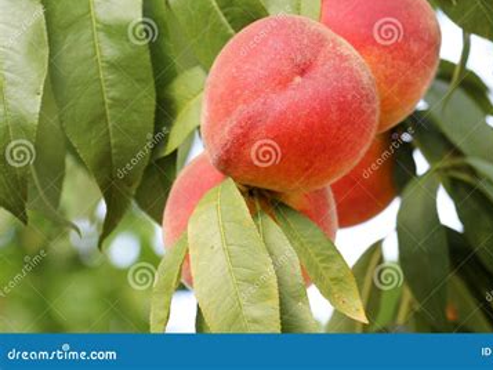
Prompt: Could you estimate how far the leaf seen at x=100, y=51 is from the camera?
A: 114.3 cm
B: 72.5 cm
Response: B: 72.5 cm

Prompt: The ripe peach seen at x=287, y=106 is how far from the camera?
A: 43.1 cm
B: 68.7 cm
Response: B: 68.7 cm

Prompt: I want to know how far the surface at x=305, y=31 is from the camera.
A: 35.8 cm
B: 70.4 cm
Response: B: 70.4 cm

